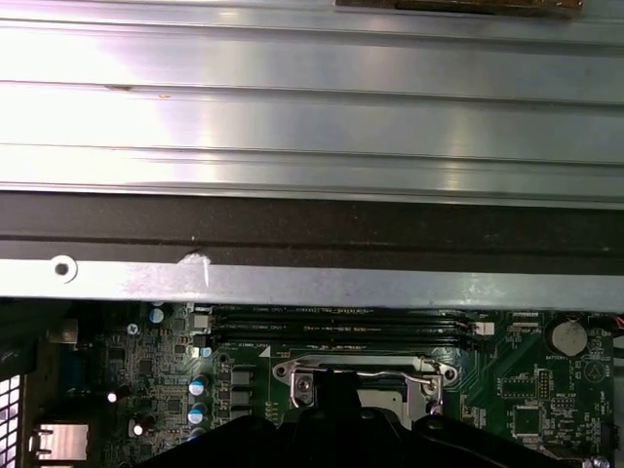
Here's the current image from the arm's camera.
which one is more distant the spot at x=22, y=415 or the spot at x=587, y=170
The spot at x=587, y=170
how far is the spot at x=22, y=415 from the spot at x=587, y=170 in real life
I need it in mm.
Approximately 342 millimeters
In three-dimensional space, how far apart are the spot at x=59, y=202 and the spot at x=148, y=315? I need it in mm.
Approximately 160 millimeters
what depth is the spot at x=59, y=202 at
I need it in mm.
Approximately 65 millimeters
